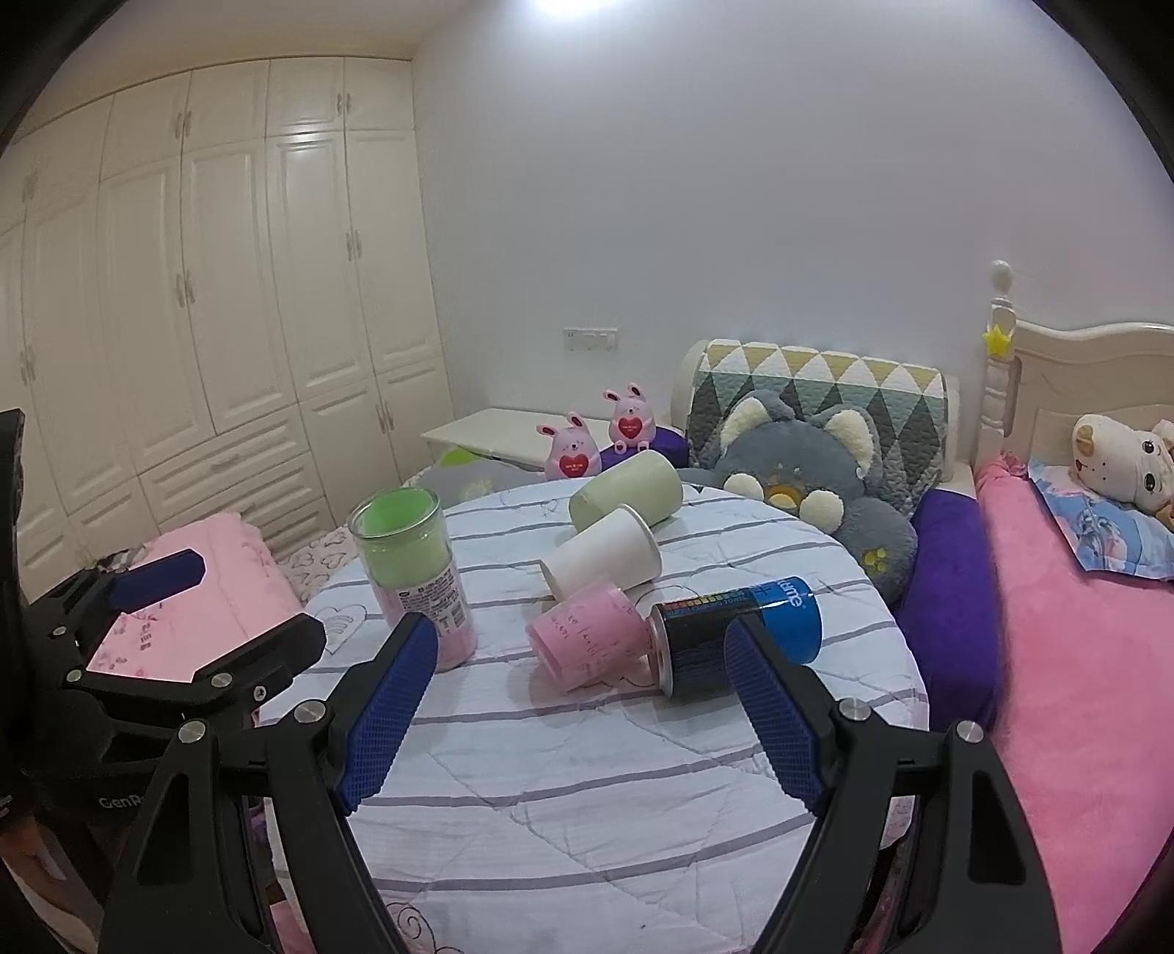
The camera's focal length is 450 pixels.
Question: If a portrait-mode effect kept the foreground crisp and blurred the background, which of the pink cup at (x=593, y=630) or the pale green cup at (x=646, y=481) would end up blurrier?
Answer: The pale green cup

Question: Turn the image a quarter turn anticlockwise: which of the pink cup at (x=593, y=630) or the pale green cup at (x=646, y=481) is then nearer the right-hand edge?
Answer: The pink cup

